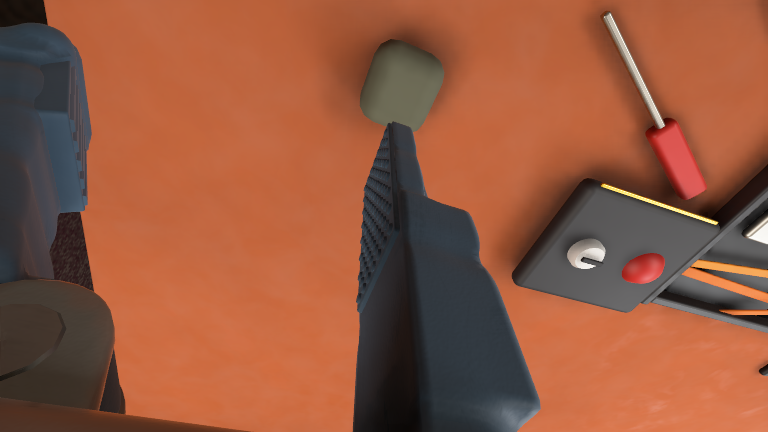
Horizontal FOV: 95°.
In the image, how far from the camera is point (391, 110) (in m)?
0.25

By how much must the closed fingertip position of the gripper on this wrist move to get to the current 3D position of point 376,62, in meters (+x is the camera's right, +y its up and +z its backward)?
(-0.001, 0.079, -0.095)

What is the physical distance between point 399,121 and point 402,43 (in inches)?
2.00

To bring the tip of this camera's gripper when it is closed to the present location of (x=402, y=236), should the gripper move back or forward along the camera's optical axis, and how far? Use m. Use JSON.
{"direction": "back", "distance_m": 0.066}

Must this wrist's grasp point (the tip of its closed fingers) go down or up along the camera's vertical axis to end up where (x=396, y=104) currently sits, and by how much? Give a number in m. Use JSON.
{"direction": "up", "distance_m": 0.054}

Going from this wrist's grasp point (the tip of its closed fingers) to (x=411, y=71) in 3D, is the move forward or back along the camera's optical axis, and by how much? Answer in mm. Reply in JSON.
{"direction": "forward", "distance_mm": 93}

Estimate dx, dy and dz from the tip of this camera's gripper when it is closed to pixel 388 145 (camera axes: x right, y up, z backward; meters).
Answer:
(0.006, -0.001, 0.024)

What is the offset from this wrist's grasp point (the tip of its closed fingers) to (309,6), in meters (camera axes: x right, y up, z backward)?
(-0.047, 0.120, -0.101)

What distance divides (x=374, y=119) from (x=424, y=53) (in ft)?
0.18

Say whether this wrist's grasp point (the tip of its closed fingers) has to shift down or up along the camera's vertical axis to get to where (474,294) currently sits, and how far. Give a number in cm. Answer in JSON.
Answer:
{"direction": "down", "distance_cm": 3.9}

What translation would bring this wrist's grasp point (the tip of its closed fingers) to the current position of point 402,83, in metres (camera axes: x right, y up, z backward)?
(0.017, 0.065, -0.097)

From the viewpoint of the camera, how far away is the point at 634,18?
25.2 centimetres

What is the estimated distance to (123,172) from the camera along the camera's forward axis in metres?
0.31

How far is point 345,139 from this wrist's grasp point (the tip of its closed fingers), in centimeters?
16.5

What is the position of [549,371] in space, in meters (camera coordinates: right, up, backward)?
(0.238, -0.223, -0.508)

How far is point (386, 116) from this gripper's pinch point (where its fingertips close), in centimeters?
12.0

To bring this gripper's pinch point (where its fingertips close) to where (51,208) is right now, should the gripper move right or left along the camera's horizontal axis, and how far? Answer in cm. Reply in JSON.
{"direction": "left", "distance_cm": 6.9}

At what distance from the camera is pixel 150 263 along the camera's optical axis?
1.234 feet

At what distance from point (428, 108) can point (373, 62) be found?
0.163 feet

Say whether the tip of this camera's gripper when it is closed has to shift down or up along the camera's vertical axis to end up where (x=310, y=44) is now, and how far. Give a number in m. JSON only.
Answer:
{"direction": "up", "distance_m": 0.100}
